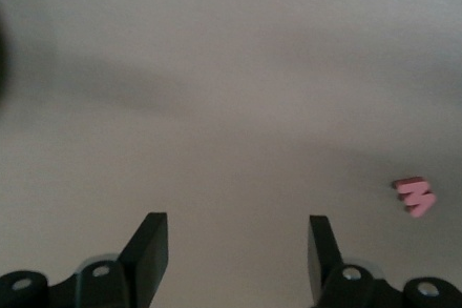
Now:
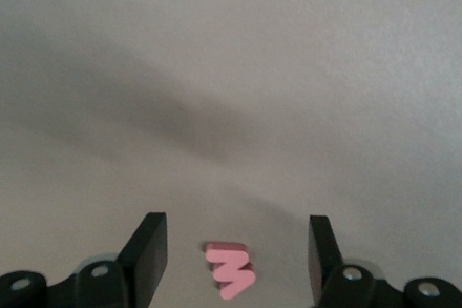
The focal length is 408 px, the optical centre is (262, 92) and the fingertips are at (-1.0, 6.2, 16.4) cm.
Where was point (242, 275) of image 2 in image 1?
[425, 198]
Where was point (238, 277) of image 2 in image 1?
[423, 200]
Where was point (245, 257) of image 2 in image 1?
[425, 185]
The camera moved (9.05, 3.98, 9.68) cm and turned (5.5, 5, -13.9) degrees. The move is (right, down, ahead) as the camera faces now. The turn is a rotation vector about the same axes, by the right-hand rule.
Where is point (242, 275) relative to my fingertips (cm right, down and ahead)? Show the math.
Match in image 1: (425, 198)
Lens distortion: small
Without the rotation = (425, 198) rotated by (-5.5, -5, 13.9) degrees = (355, 270)
Parallax in x = 355 - 242 = 113 px
Pixels from centre = 355 - 262 = 93 px
Depth = (focal length · move right - pixels from centre · move ahead) / parallax = (408 · 9.05 - 93 · 9.68) / 113 = (3692.4 - 900.24) / 113 = 2792.16 / 113 = 24.7 cm
Right of the camera = (x - centre x) · depth / focal length = (242 - 262) · 24.7 / 408 = -1.2 cm
Down from the camera = (y - centre y) · depth / focal length = (275 - 92) · 24.7 / 408 = 11.1 cm
From the fingertips = (right, down, depth) - fingertips = (-1.2, 11.1, 24.7) - (-1.0, 6.2, 16.4) = (-0.2, 4.9, 8.3) cm
Between the fingers? no
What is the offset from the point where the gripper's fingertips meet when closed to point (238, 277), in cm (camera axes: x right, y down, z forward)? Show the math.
Match in image 1: (423, 200)
Lens distortion: small
Without the rotation = (423, 200) rotated by (-5.5, -5, 13.9) degrees = (353, 271)
Parallax in x = 353 - 238 = 115 px
Pixels from centre = 353 - 262 = 91 px
Depth = (focal length · move right - pixels from centre · move ahead) / parallax = (408 · 9.05 - 91 · 9.68) / 115 = (3692.4 - 880.88) / 115 = 2811.52 / 115 = 24.4 cm
Right of the camera = (x - centre x) · depth / focal length = (238 - 262) · 24.4 / 408 = -1.4 cm
Down from the camera = (y - centre y) · depth / focal length = (277 - 92) · 24.4 / 408 = 11.1 cm
From the fingertips = (right, down, depth) - fingertips = (-1.4, 11.1, 24.4) - (-1.0, 6.2, 16.4) = (-0.4, 4.9, 8.0) cm
Between the fingers? no
